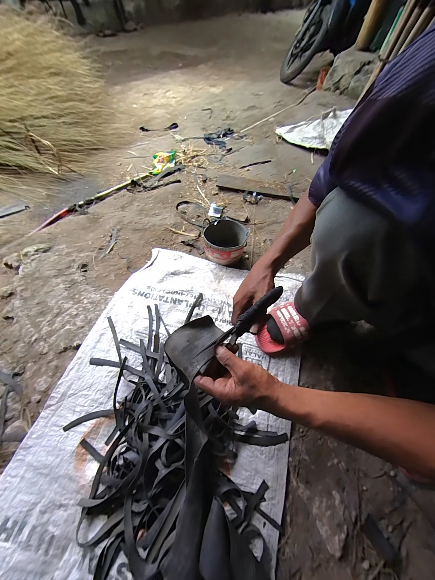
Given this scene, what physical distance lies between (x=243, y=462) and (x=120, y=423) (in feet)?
0.947

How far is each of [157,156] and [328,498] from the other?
1441mm

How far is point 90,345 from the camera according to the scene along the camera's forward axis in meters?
0.517

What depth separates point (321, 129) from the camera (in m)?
1.077

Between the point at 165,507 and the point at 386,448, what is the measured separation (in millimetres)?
402

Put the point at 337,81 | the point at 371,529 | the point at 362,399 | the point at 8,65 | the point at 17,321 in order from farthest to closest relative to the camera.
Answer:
the point at 337,81
the point at 8,65
the point at 17,321
the point at 371,529
the point at 362,399

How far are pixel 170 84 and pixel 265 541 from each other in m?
2.809

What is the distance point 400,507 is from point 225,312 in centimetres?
55.0

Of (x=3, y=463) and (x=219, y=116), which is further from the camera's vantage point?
(x=219, y=116)

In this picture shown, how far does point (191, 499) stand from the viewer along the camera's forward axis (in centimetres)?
35.8

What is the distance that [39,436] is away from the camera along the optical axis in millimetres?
428

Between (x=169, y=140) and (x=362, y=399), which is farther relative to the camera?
(x=169, y=140)

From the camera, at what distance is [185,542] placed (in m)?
0.327

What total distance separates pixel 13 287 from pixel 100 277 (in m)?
0.245

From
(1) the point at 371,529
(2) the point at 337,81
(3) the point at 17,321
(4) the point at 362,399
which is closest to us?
(4) the point at 362,399

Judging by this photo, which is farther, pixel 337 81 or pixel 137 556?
pixel 337 81

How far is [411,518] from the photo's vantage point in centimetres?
39.4

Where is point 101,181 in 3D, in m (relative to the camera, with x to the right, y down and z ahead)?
(-0.616, -0.577, 1.031)

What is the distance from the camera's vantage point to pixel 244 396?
286 millimetres

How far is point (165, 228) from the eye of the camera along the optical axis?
790 millimetres

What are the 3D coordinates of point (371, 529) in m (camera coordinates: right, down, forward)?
(0.305, 0.474, 0.383)

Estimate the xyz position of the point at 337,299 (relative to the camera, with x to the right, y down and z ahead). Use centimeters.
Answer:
(20.7, 1.7, 33.3)

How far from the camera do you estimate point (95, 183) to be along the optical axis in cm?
101.4
